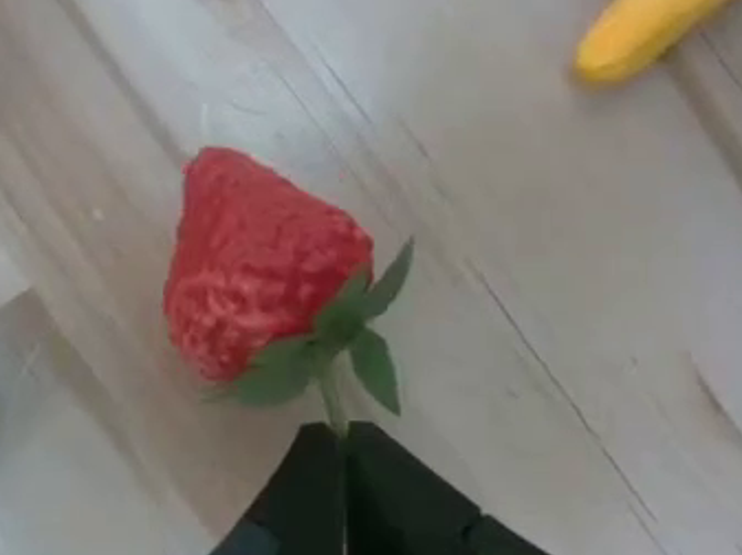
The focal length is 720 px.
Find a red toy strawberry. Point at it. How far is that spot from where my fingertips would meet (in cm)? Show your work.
Where the fingertips would meet: at (340, 450), depth ≈ 10.9 cm
Red toy strawberry: at (276, 300), depth ≈ 10.5 cm
Ahead = object depth − fingertip depth = 10.5 − 10.9 = -0.4 cm
Right of the fingertips ≈ -1.0 cm
Down from the fingertips ≈ -2.3 cm
Distance = √(ahead² + right² + down²) = √((-0.4)² + (-1.0)² + (-2.3)²) = 2.5 cm
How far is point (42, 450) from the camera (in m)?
0.125
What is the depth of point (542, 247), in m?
0.124
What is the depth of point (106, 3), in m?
0.123
